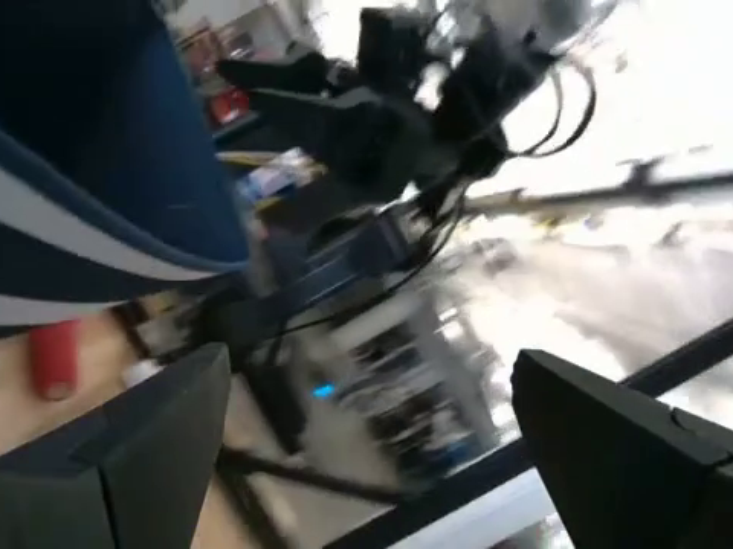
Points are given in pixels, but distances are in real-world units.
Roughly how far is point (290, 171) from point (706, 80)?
3.13m

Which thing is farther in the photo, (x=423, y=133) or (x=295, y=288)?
(x=295, y=288)

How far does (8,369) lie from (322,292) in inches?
15.12

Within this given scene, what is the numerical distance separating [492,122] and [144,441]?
369 millimetres

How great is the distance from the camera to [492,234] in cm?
403.7

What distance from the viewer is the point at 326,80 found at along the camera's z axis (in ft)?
1.30

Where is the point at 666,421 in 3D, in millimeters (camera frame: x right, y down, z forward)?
(42, 21, 73)

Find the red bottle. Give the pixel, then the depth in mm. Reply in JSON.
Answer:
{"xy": [55, 359], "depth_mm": 461}

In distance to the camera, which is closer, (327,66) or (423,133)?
(423,133)

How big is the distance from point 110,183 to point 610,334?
372.8 cm

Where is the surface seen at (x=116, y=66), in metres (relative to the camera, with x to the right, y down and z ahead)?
(-0.214, -0.179, 0.407)

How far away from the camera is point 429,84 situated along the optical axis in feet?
1.22

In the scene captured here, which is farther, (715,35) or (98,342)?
(715,35)

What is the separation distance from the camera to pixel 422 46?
1.144 feet

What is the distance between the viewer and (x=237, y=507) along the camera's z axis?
72.1 cm

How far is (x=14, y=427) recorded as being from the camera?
39.2 cm

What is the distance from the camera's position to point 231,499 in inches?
28.31

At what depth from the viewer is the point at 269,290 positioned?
2.288 ft
